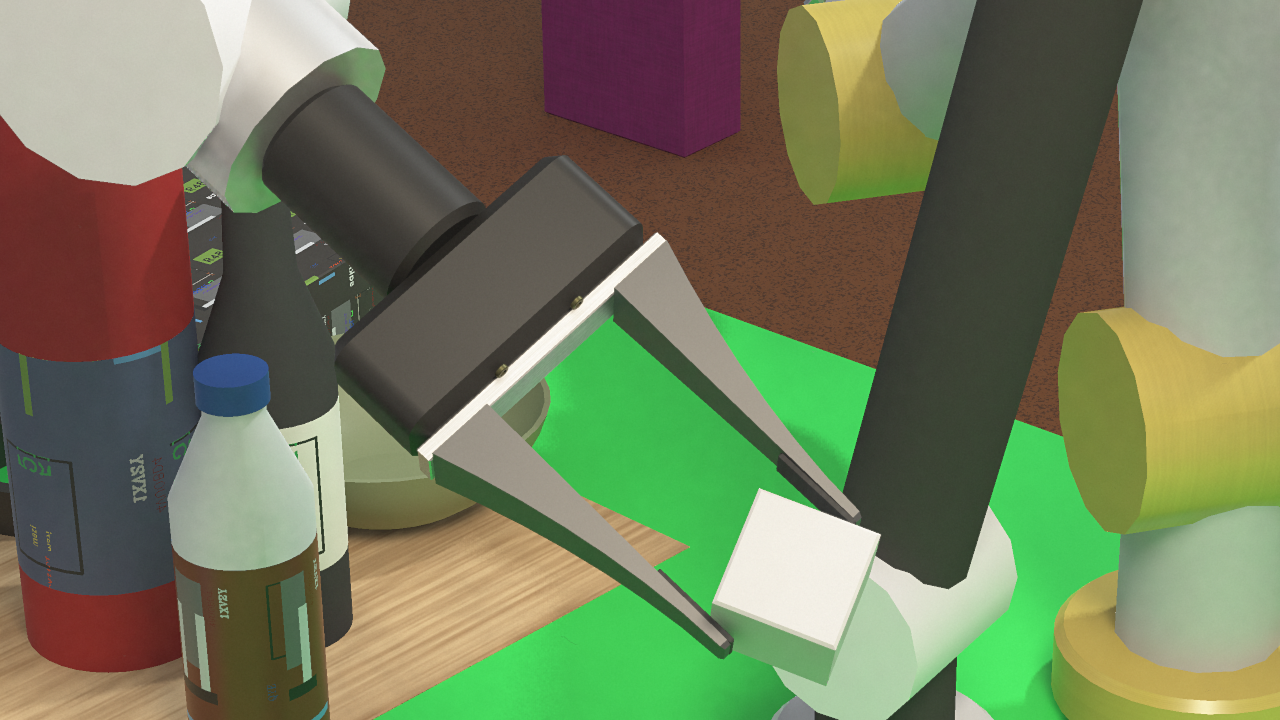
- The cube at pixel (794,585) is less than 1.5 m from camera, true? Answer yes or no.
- yes
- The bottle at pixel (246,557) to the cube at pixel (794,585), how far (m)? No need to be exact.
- 0.4 m
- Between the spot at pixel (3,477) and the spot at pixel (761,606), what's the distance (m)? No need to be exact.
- 0.7 m
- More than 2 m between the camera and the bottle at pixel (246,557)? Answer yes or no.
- no
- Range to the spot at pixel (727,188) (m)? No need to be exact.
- 3.9 m
